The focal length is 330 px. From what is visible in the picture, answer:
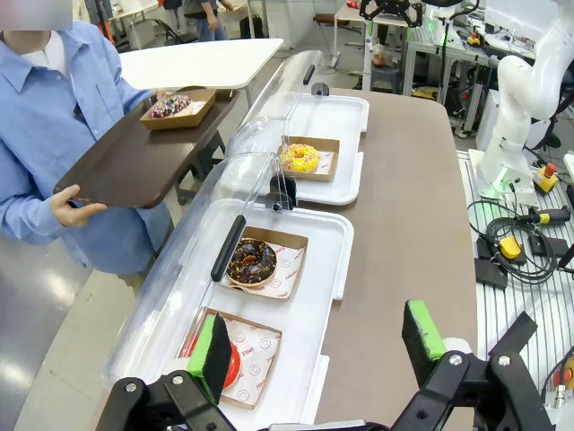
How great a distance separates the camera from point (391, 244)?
61.0cm

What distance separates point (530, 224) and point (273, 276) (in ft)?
2.514

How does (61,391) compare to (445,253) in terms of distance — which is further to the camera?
(61,391)

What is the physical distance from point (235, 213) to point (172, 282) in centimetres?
19.2

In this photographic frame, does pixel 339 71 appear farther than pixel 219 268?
Yes

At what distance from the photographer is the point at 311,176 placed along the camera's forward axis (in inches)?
28.00

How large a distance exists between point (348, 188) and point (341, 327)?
311 mm

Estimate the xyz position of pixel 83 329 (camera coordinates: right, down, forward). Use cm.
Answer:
(-97.5, 52.2, 128.9)

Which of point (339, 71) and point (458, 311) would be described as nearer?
point (458, 311)

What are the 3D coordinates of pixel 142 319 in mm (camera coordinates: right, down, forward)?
(-247, 169, 500)

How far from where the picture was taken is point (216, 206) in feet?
2.200

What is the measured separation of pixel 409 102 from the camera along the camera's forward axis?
969 mm

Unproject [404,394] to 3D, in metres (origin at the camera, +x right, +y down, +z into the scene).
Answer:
(0.179, 0.266, 0.426)

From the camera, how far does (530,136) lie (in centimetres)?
184.9

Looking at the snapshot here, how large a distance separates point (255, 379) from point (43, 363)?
4.655 feet

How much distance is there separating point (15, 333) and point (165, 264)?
5.006 ft

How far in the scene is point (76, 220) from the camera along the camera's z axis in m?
0.459

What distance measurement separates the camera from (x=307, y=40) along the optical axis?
366.5cm

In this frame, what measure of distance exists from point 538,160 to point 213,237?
2.614 meters

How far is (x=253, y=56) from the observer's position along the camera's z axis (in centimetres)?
134.2

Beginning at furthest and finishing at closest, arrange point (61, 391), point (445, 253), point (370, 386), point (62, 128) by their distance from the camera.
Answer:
point (61, 391), point (445, 253), point (62, 128), point (370, 386)

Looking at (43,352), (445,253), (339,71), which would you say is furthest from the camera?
(339,71)

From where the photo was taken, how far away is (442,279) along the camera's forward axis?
0.550m
